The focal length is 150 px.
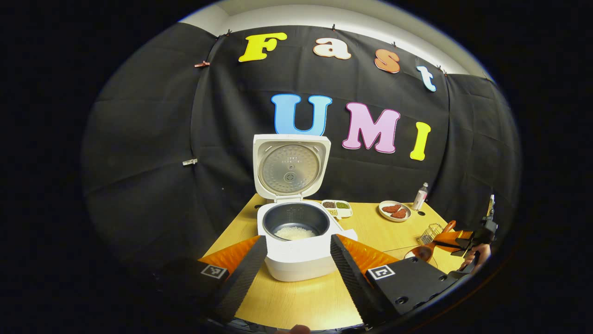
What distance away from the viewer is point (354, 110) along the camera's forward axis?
2.350ft

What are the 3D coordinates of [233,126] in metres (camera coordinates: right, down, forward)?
(-0.369, -0.284, 0.767)

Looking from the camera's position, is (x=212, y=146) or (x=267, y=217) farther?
(x=212, y=146)

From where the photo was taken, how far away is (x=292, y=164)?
46.9 cm

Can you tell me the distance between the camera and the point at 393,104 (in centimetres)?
65.2

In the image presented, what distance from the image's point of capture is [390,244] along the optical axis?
43.0 cm

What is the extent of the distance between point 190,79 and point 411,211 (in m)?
1.612

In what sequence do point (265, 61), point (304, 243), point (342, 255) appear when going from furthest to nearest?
point (265, 61) → point (304, 243) → point (342, 255)

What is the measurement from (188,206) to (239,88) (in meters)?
0.879

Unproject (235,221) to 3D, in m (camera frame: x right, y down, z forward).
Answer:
(-0.273, 0.260, 0.580)

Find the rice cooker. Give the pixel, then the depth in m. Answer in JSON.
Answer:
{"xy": [296, 240], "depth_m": 0.289}

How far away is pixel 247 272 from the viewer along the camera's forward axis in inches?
3.05

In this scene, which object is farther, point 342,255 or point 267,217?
point 267,217

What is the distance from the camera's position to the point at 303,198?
884 millimetres

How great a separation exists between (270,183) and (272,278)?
0.346 metres

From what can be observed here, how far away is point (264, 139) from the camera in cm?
39.8

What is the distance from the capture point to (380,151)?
2.491 feet

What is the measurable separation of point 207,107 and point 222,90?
0.148 meters
